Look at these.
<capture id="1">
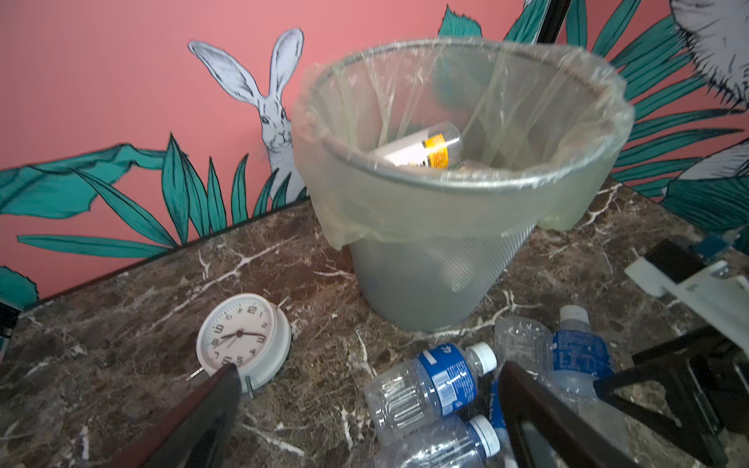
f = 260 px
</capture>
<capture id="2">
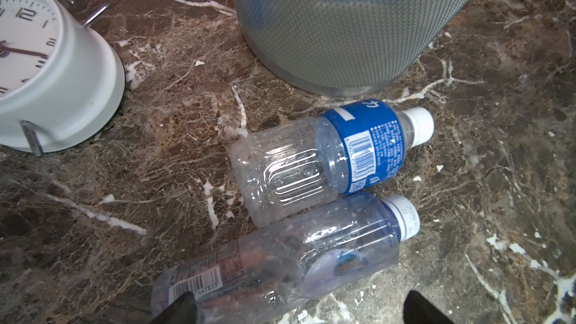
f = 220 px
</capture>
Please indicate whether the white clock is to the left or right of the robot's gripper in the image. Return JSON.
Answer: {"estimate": "left"}
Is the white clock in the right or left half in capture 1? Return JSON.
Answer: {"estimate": "left"}
